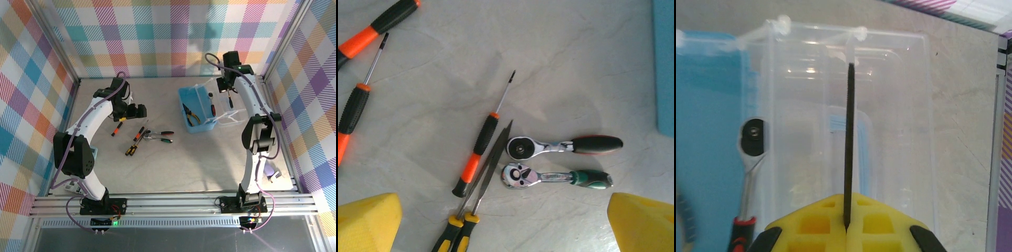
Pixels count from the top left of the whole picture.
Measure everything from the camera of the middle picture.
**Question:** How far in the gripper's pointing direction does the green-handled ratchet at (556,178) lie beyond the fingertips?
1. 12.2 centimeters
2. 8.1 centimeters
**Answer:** 1

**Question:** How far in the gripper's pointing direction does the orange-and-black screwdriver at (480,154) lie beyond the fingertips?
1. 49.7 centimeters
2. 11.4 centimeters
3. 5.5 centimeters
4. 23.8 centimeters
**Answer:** 2

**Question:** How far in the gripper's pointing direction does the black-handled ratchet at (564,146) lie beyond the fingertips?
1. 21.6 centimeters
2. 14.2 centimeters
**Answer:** 2

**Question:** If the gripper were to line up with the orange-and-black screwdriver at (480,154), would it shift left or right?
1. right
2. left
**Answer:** 2

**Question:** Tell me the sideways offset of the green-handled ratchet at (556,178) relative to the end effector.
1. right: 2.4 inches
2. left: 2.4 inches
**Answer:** 1

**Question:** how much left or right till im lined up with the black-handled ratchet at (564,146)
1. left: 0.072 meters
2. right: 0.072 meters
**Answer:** 2

